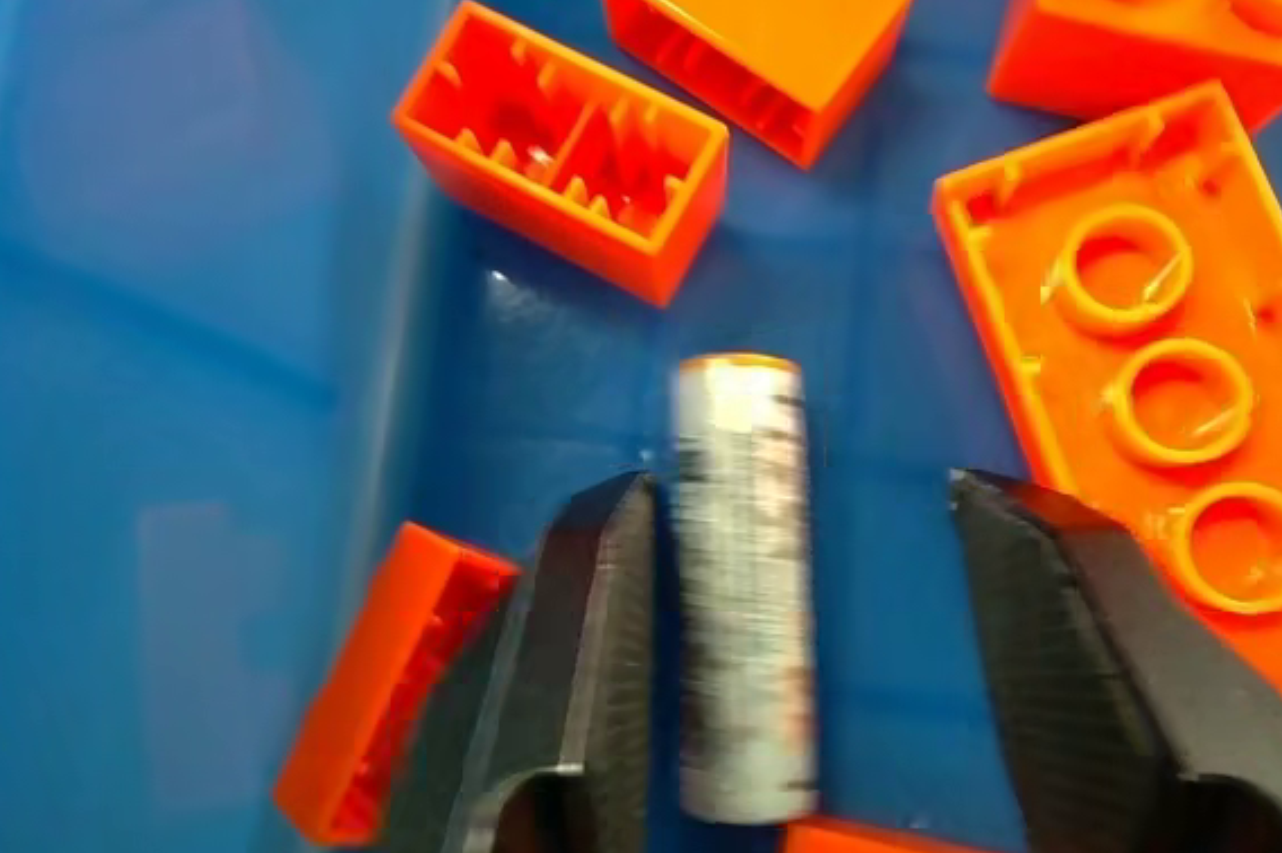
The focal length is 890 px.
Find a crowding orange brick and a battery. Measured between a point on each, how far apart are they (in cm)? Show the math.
Crowding orange brick: at (1154, 389), depth ≈ 10.0 cm
Battery: at (745, 592), depth ≈ 9.9 cm
Gap in the image plane ≈ 5.2 cm
Depth gap = 10.0 − 9.9 = 0.1 cm
Straight-line distance = √(gap in the image plane² + depth gap²) = √(5.2² + 0.1²) = 5.2 cm
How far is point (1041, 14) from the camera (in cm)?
10.1
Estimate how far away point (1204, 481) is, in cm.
9.7
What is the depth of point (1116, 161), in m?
0.10
